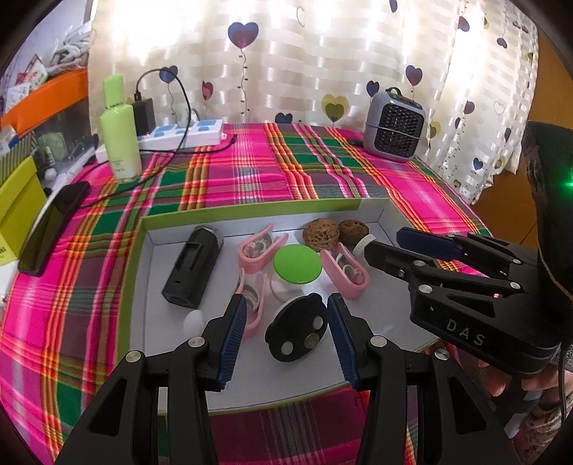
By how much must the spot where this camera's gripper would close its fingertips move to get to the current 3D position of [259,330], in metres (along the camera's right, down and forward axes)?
(-0.018, 0.025, 0.012)

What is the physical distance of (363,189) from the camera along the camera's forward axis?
279mm

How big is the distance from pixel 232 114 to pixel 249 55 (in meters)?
0.146

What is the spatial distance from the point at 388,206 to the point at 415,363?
0.597 feet

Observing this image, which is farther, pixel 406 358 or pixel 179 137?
pixel 179 137

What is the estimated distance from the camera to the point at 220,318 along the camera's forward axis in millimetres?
93

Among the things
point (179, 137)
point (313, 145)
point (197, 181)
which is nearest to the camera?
point (197, 181)

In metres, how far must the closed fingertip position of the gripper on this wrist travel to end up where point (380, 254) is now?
0.070

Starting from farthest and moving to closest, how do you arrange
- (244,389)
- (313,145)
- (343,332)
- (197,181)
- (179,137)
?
(313,145) > (179,137) > (197,181) > (244,389) > (343,332)

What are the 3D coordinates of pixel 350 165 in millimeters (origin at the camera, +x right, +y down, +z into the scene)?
(104, -127, 331)

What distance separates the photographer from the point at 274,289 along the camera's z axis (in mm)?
163

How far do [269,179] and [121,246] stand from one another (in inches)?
7.42

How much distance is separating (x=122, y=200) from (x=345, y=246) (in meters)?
0.265

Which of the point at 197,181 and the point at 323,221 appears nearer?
the point at 323,221

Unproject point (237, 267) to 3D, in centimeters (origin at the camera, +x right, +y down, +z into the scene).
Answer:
(-4.0, 1.9, 17.5)

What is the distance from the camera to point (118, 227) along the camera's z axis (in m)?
0.188

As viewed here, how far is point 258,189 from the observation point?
0.825ft

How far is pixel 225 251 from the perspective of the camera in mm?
184

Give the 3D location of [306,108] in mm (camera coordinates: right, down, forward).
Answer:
(47, -323, 456)

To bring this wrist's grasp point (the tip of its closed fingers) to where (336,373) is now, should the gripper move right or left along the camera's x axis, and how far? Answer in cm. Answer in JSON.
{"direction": "right", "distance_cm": 3.4}

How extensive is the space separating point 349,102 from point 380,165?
0.227 meters

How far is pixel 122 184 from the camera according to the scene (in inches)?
9.48

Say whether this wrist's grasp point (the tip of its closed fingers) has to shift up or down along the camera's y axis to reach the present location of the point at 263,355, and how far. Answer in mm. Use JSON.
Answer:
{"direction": "down", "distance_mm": 39}

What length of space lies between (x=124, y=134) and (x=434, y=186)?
1.677ft

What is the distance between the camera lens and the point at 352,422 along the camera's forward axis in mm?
103

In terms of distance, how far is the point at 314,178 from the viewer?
0.279 m
